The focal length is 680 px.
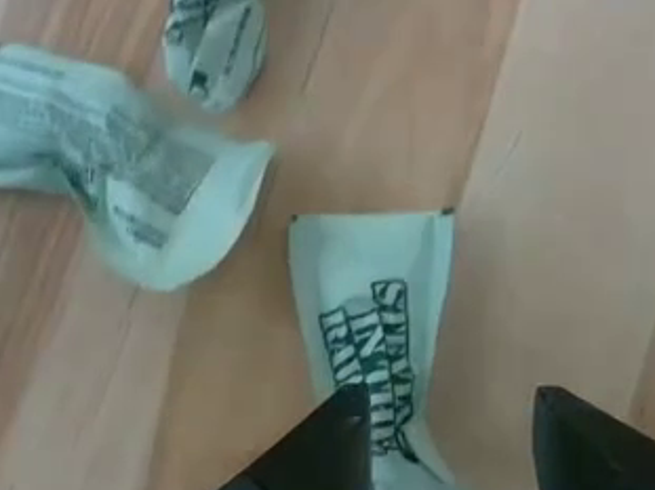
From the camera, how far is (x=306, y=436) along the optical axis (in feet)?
0.28

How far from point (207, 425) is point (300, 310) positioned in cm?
2.7

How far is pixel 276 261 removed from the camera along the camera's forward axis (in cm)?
12.5

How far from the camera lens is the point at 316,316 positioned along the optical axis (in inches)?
4.81

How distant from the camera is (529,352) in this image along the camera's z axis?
12.5 centimetres

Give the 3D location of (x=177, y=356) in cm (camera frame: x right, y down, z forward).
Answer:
(-2.7, 2.0, 12.4)

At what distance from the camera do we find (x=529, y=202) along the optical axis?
12.5 cm

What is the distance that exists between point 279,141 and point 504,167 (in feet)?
0.14

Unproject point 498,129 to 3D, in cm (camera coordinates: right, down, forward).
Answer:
(3.2, -2.1, 12.5)

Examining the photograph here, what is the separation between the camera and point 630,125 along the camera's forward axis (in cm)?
12.6

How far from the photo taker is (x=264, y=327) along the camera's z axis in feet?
0.41

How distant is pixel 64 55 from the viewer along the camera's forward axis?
0.12 metres

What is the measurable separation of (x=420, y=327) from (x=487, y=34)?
5.5 centimetres

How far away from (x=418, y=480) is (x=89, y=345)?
64 millimetres

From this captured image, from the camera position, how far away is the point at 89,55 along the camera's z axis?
0.410 ft

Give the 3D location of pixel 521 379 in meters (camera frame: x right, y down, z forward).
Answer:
(0.037, 0.025, 0.125)

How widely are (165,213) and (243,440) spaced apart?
1.69 inches

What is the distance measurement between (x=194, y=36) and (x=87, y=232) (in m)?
0.04
